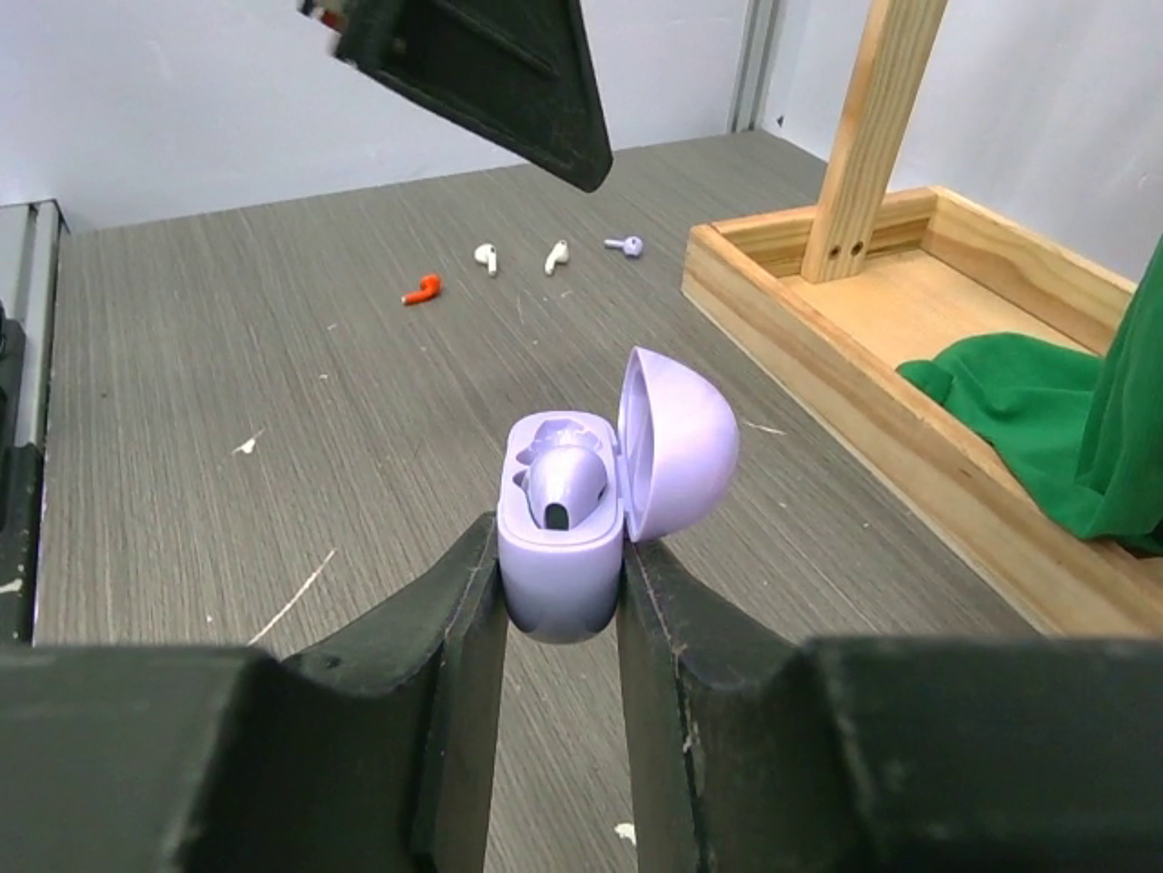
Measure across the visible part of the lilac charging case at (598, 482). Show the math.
Real size ≈ 4.6 cm
Edge pixels: (503, 587), (697, 375)
Size in pixels = √((697 - 503)² + (587 - 375)²) = 287 px
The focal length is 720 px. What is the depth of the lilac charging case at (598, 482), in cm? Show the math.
Depth = focal length × real size / size in pixels = 720 × 4.6 / 287 = 11.5 cm
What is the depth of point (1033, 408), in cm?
41.4
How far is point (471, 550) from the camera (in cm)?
12.0
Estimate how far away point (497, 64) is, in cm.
19.0
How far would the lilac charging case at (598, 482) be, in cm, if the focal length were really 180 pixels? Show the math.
Depth = focal length × real size / size in pixels = 180 × 4.6 / 287 = 2.9 cm
